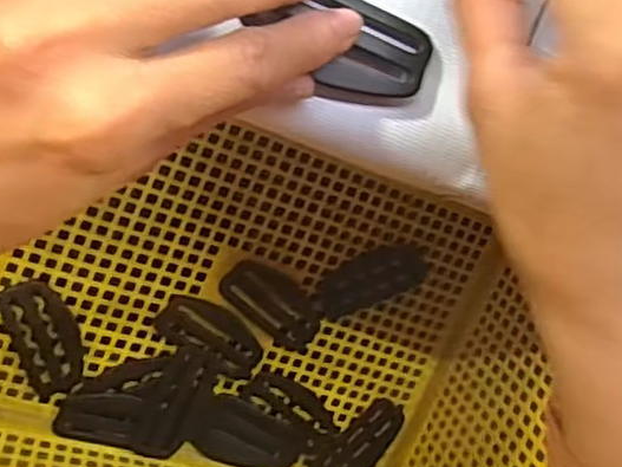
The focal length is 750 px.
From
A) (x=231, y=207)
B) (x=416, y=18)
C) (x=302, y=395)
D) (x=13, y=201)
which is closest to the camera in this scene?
(x=13, y=201)

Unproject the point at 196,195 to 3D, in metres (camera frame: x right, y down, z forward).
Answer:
(-0.056, -0.020, 0.378)

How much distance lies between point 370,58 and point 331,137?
1.06 inches

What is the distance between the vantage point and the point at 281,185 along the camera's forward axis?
38.5cm

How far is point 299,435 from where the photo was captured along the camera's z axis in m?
0.44

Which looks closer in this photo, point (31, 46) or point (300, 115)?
point (31, 46)

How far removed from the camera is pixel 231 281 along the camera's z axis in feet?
1.31

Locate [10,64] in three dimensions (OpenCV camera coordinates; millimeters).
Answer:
(-61, -35, 155)

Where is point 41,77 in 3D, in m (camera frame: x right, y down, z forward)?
(-0.055, -0.033, 0.157)

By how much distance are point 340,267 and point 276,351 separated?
0.06m

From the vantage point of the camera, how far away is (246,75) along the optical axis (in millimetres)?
180

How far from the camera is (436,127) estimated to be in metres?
0.23

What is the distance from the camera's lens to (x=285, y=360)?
426mm

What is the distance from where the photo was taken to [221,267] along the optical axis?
0.40 m

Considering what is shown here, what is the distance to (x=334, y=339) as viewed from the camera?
0.43 meters

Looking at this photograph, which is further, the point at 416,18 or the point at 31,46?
the point at 416,18

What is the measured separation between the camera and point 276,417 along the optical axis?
43.6 cm

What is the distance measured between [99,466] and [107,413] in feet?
0.09

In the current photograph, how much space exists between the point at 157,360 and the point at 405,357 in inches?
5.40

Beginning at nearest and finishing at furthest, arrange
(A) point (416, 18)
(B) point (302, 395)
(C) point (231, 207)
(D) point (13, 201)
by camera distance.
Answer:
1. (D) point (13, 201)
2. (A) point (416, 18)
3. (C) point (231, 207)
4. (B) point (302, 395)

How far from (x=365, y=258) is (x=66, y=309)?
15.1cm

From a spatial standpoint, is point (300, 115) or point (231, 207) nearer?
point (300, 115)
